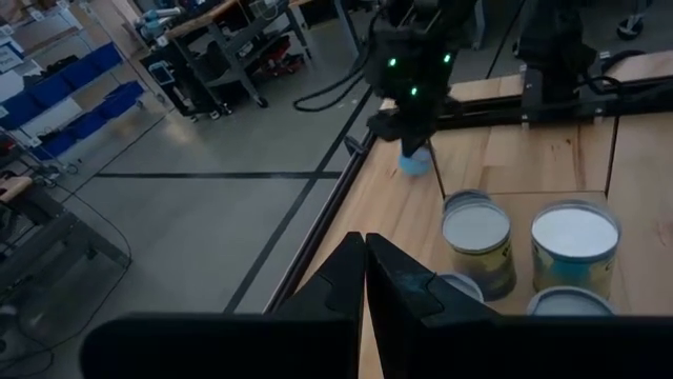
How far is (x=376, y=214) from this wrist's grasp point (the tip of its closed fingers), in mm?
535

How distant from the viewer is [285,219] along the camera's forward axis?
230.4cm

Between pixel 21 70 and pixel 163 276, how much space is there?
416.5 cm

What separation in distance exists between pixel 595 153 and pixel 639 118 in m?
0.105

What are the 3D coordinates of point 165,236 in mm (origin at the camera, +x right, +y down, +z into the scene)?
(-1405, 355, 2745)

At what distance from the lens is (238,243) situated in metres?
2.308

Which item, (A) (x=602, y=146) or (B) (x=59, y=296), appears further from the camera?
(B) (x=59, y=296)

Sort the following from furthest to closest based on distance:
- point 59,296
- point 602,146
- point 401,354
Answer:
point 59,296
point 602,146
point 401,354

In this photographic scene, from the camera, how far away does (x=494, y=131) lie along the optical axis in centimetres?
67.4

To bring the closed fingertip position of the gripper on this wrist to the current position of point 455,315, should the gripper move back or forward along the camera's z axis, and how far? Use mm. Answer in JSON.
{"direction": "back", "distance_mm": 51}

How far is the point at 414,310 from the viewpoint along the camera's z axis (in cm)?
6.1

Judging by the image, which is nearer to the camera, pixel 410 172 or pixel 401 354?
pixel 401 354

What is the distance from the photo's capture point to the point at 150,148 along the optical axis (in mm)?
4488

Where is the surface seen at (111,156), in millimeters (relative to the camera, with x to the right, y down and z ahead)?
(-3286, -524, 4885)

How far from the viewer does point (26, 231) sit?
2.590 meters

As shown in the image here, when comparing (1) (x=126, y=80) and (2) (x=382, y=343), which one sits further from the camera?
(1) (x=126, y=80)

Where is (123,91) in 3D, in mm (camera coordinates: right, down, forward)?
(-3307, -1557, 5177)

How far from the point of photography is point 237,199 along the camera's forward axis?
2745 millimetres

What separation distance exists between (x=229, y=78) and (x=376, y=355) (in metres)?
4.204

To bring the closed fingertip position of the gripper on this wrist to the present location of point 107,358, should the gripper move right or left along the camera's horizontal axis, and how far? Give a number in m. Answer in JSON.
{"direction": "left", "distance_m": 0.034}

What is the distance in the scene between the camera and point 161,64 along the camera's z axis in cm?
410.1

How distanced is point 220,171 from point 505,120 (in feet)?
9.704

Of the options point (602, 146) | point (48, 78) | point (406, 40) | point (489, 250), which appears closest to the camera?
point (489, 250)

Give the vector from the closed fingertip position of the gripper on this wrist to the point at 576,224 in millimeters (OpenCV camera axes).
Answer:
(208, 10, 199)

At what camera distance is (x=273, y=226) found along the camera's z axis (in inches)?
90.03

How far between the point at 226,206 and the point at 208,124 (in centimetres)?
206.2

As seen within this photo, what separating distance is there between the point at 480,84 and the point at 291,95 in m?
3.423
